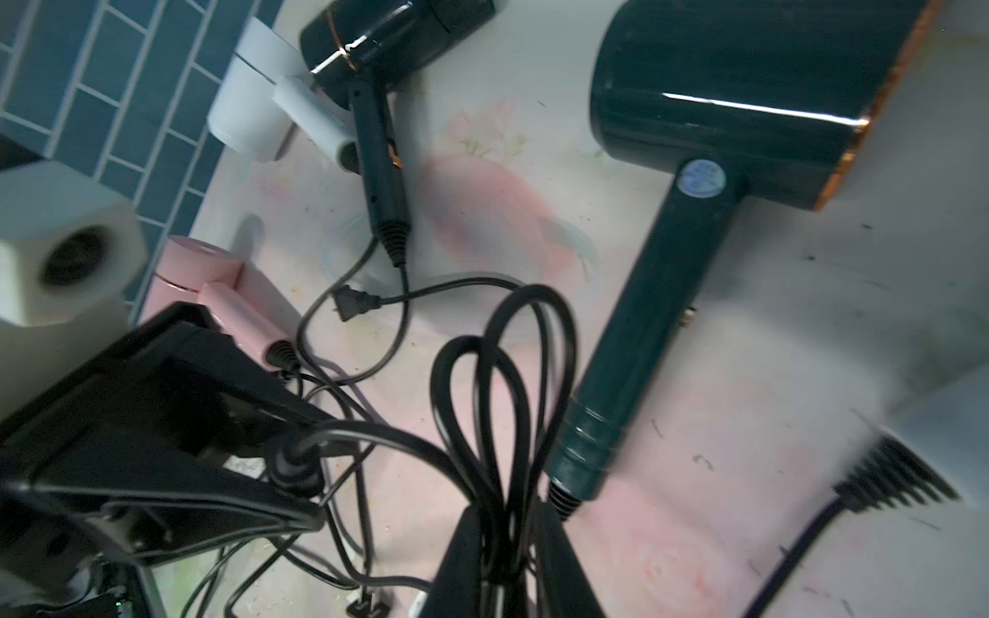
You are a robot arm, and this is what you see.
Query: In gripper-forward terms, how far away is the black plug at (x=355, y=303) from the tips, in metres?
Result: 0.205 m
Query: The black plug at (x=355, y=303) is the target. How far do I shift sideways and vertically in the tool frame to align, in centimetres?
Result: left 12.3 cm and down 3.2 cm
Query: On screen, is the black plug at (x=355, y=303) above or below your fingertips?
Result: above
